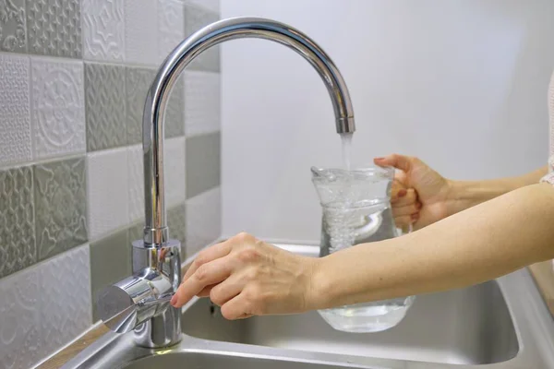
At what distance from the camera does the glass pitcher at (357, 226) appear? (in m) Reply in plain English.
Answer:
1.22 metres from the camera.
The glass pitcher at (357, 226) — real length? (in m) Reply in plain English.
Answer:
0.20 metres, roughly.
